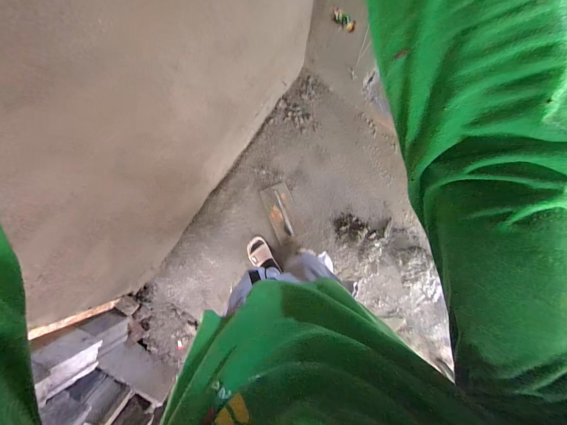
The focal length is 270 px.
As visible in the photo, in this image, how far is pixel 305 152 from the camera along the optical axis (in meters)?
1.477

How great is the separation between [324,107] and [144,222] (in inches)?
42.51

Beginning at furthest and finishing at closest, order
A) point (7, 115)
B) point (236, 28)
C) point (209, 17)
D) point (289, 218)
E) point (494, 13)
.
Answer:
point (289, 218)
point (236, 28)
point (209, 17)
point (7, 115)
point (494, 13)

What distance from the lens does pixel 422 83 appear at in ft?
0.526

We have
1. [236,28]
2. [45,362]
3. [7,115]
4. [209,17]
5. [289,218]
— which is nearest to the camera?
[7,115]

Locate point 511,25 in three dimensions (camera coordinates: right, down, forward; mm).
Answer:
(108, -89, 129)

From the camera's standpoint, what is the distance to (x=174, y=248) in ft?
4.582

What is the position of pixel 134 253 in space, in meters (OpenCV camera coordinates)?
(-0.560, 0.154, 1.028)

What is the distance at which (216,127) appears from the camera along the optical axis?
1039 mm

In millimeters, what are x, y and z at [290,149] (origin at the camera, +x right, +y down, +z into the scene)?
(36, -340, 1478)

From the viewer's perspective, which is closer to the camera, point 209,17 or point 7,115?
point 7,115

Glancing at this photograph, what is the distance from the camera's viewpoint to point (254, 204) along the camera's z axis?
56.85 inches

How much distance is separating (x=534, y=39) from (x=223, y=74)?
0.867 meters

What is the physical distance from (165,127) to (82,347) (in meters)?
0.886

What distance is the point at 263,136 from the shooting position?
57.93 inches

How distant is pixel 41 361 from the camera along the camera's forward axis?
0.898 meters

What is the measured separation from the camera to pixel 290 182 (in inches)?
57.52

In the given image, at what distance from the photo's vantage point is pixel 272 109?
144.1cm

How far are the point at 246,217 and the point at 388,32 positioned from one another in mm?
1300

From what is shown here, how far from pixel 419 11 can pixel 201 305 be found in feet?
4.688

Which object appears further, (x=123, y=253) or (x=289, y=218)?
(x=289, y=218)

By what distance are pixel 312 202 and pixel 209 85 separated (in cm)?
79.9

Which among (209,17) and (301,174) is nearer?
(209,17)
